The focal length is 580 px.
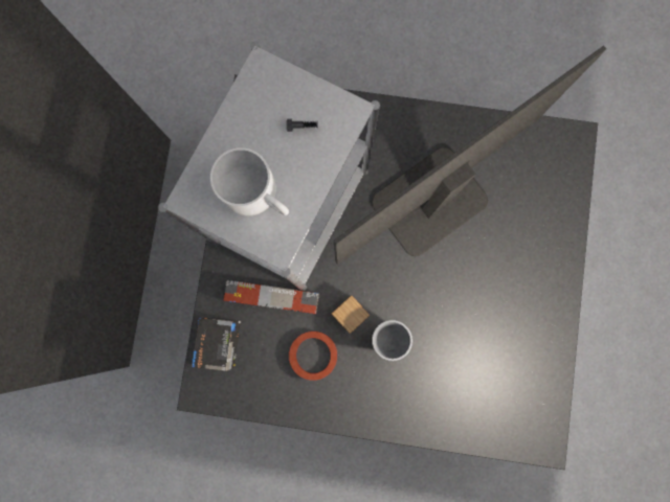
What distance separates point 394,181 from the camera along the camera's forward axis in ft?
4.275

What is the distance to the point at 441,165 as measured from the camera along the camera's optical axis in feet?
2.867

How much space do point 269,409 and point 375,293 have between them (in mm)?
339

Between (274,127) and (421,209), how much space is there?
489mm

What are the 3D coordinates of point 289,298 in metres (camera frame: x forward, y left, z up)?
(1.246, 0.097, -0.102)

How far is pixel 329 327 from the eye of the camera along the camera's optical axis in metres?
1.275

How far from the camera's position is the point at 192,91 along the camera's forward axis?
205.3cm

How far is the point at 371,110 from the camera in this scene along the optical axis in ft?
2.994

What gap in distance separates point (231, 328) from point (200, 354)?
8.0cm

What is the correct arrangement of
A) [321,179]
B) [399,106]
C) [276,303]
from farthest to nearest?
[399,106] → [276,303] → [321,179]

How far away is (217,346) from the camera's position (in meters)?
1.182

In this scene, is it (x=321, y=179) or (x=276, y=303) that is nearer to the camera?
(x=321, y=179)

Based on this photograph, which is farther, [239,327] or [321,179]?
[239,327]

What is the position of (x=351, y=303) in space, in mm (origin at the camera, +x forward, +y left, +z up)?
(1225, -34, -111)

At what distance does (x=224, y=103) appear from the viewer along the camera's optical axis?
3.008 feet

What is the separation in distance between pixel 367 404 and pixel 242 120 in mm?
669

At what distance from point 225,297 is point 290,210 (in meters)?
0.422

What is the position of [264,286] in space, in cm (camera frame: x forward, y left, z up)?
(125.0, 15.1, -7.5)

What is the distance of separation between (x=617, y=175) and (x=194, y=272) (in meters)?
1.477

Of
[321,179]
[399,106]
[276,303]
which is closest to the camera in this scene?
[321,179]

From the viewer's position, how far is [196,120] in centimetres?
204.0

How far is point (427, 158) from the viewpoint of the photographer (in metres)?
1.309

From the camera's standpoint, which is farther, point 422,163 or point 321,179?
point 422,163
